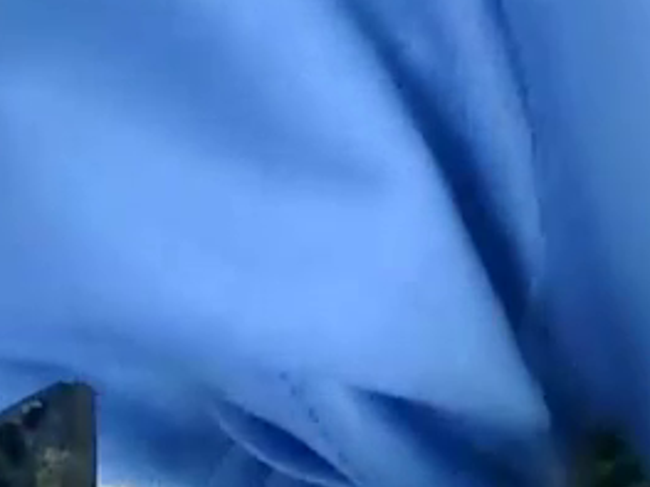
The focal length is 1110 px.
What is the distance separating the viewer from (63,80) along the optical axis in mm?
112

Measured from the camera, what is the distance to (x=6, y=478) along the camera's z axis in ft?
0.354

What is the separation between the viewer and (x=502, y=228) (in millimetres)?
123

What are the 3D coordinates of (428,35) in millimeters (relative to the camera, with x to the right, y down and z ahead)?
(10, -21, 115)

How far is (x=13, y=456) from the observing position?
0.367 feet

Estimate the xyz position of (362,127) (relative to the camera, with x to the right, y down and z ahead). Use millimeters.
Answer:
(4, -12, 114)

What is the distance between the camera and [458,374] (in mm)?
123

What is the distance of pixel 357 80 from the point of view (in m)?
0.113

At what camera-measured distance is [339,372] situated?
0.121 metres

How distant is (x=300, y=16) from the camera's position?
111 millimetres

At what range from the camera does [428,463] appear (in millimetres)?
127
